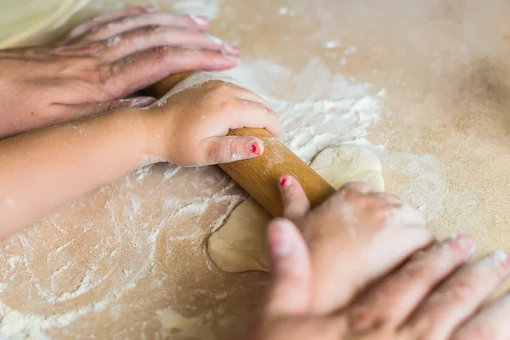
- check: width of the wooden rolling pin seen at (264, 164) < 1.6 centimetres? Write 1 for yes and 0 for no.
= 0
- How far apart, point to point, are the wooden rolling pin seen at (264, 164) and the dough seen at (256, 219) (cm)? Number only.
= 4
- Depth estimate for the dough seen at (256, 219), please. [cm] Number only.
= 47
